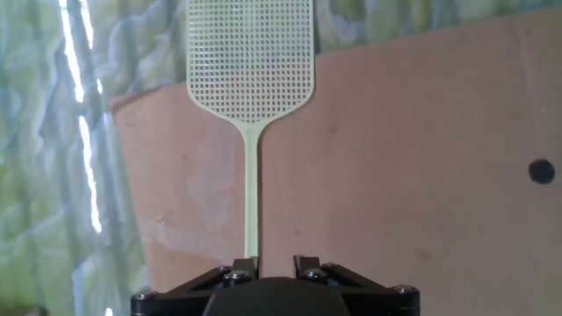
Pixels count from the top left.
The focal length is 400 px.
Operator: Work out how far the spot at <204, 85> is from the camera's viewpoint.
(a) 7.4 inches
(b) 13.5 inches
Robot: b
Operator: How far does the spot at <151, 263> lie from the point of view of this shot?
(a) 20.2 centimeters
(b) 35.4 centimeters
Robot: b
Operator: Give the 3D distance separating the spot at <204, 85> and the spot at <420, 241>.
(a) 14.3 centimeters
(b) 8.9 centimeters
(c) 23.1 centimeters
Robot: c
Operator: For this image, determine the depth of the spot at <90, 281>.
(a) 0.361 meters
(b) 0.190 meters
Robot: a
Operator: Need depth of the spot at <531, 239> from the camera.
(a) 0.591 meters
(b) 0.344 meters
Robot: b
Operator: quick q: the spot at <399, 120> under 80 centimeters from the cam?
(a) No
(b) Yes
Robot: b
